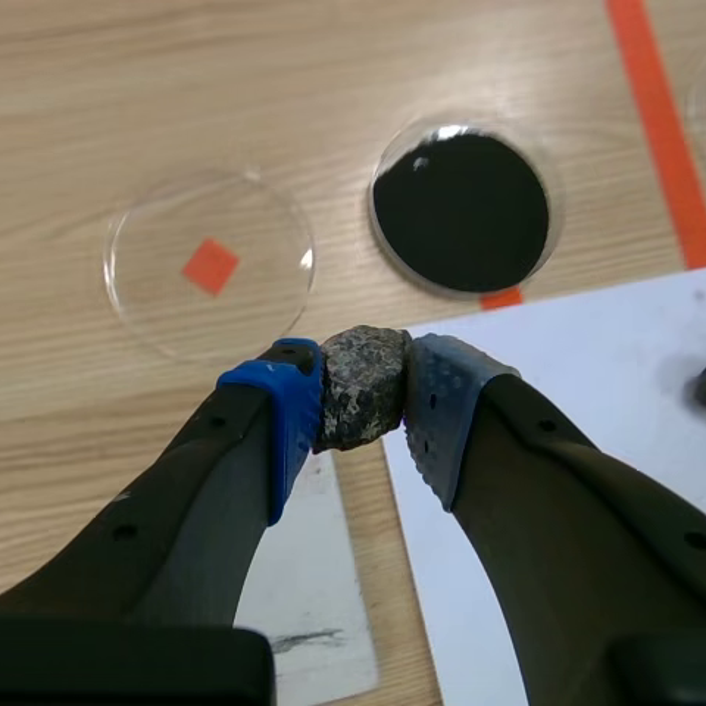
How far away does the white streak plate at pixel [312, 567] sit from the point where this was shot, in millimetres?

Approximately 223 millimetres.

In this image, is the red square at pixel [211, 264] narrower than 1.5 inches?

Yes.

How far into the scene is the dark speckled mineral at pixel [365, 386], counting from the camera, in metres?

It's roughly 0.136 metres from the lens.

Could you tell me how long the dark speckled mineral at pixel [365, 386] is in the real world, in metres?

My estimate is 0.030 metres.

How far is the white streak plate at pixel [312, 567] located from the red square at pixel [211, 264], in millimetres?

133 millimetres

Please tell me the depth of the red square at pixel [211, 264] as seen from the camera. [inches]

Approximately 9.9 inches.

